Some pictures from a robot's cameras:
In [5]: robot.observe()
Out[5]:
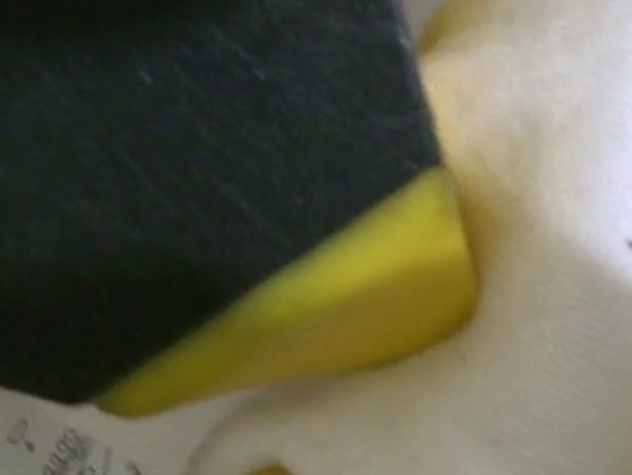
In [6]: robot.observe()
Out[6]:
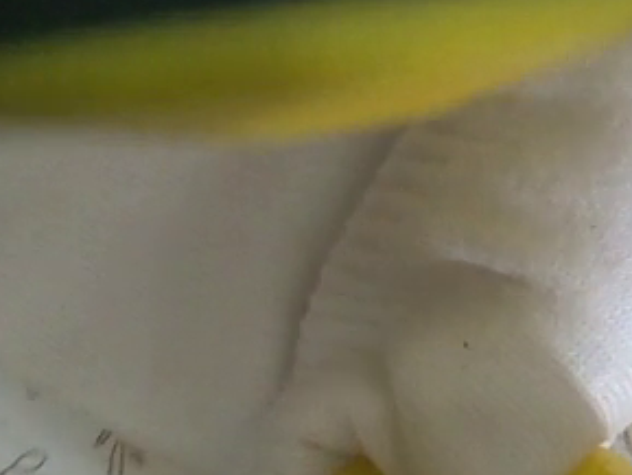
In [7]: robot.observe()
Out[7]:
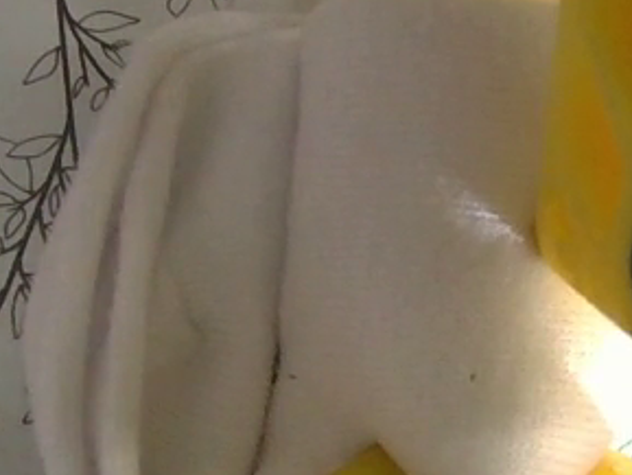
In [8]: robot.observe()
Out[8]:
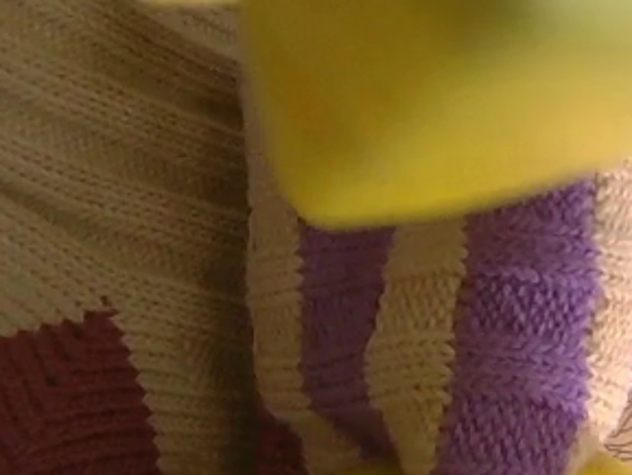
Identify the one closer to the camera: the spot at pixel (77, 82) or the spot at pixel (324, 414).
the spot at pixel (324, 414)
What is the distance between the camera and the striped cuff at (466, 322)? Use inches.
3.0 in
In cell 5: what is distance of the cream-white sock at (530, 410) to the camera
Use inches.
3.2 in
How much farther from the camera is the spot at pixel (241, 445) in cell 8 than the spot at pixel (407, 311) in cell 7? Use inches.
1.0 in
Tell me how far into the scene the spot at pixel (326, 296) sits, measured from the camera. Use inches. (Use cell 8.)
3.4 in
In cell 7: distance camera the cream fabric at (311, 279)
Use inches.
3.6 in
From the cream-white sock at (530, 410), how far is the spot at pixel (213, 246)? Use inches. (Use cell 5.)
1.5 in
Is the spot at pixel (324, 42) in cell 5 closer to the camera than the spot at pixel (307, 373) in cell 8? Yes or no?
yes
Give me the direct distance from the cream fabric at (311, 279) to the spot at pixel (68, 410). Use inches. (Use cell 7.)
1.2 in
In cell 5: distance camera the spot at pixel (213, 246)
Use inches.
2.5 in
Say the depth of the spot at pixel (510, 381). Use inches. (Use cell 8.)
2.9 in
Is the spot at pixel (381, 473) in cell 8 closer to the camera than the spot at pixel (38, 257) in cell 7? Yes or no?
yes
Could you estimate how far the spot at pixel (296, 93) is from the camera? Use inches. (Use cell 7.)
4.0 in
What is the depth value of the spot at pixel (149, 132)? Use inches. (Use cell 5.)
2.2 in
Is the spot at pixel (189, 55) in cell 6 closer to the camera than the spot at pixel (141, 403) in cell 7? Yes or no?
yes
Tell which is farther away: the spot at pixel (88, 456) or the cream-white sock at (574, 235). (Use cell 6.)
the spot at pixel (88, 456)
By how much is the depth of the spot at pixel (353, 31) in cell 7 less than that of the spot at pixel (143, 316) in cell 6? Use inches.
1.0 in
